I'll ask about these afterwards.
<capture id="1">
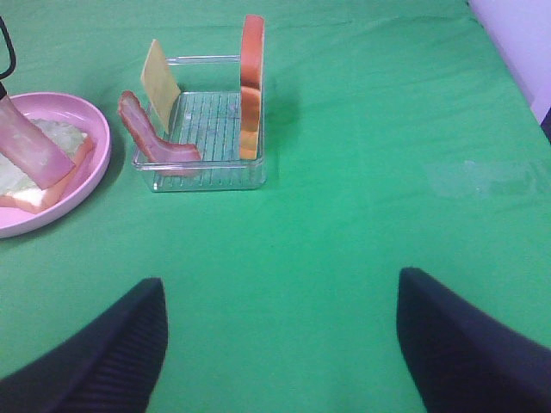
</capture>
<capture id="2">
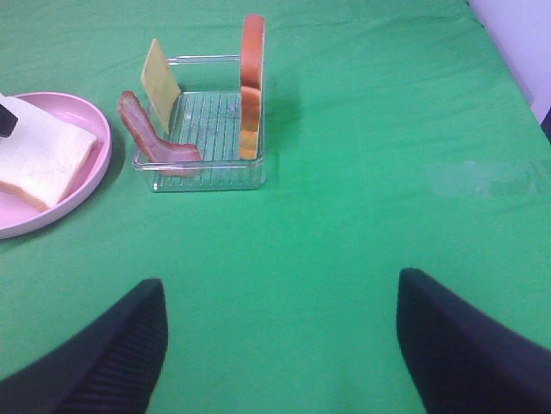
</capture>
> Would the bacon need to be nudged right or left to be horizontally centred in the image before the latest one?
Right
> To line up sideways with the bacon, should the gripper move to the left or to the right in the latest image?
Left
